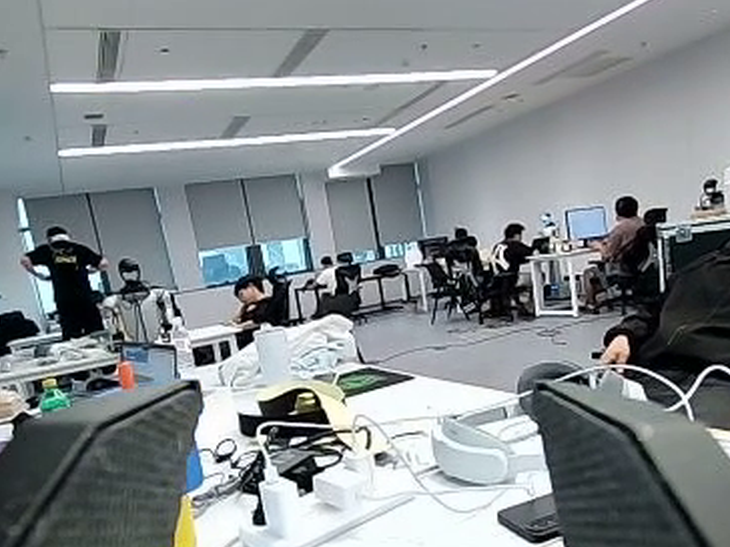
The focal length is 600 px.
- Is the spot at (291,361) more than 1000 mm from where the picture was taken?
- Yep
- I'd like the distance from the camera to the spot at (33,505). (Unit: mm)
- 59 mm
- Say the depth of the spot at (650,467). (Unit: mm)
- 64 mm
